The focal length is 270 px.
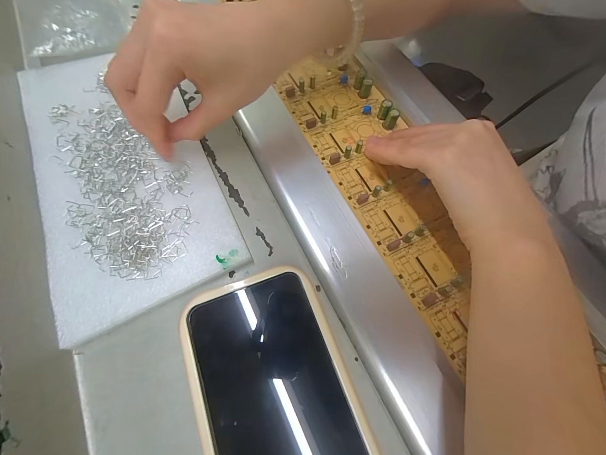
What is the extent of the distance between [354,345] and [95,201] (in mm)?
198

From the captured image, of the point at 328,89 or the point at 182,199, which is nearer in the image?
the point at 182,199

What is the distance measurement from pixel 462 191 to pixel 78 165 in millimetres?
258

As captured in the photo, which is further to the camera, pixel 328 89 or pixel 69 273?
pixel 328 89

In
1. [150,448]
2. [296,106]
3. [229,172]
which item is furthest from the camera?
[296,106]

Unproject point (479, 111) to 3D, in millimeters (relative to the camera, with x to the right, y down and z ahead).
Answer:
(415, -271, 634)

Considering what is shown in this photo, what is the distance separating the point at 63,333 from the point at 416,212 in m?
0.246

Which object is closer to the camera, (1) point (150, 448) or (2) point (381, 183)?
(1) point (150, 448)

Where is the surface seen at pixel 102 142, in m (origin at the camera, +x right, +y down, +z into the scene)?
(-0.151, -0.064, 0.204)

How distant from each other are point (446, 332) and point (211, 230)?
17.2cm

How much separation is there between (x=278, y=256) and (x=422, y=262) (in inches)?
4.20

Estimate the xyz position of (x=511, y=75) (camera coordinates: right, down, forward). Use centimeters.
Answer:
(44.4, -32.2, 57.4)

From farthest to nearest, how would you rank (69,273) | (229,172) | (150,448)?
1. (229,172)
2. (69,273)
3. (150,448)

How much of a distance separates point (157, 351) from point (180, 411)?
0.035m

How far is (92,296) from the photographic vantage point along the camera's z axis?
16.0 cm

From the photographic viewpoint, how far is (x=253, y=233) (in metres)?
0.194

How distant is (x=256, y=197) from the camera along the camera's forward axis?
0.677ft

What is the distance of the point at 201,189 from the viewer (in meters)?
0.195

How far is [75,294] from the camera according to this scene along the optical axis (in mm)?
159

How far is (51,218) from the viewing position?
179 millimetres

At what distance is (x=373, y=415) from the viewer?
14.8 centimetres

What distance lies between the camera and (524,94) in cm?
58.6

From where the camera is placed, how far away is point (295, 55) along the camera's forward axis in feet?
0.588
